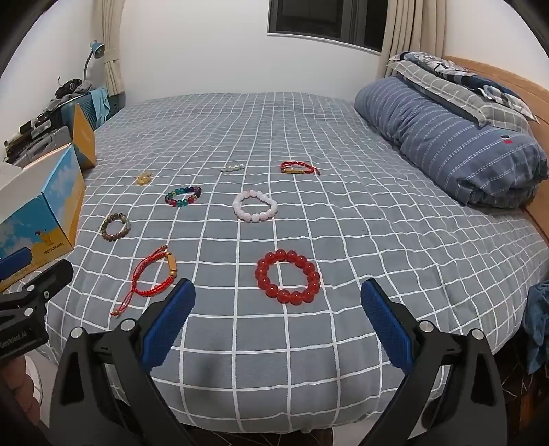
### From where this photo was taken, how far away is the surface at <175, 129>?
68.6 cm

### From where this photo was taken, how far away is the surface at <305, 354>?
16.7 cm

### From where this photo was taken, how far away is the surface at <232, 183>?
37.9 cm

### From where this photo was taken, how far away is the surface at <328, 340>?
17.8 cm

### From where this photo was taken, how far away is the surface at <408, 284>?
23.0 cm

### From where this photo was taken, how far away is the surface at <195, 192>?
34.1 cm

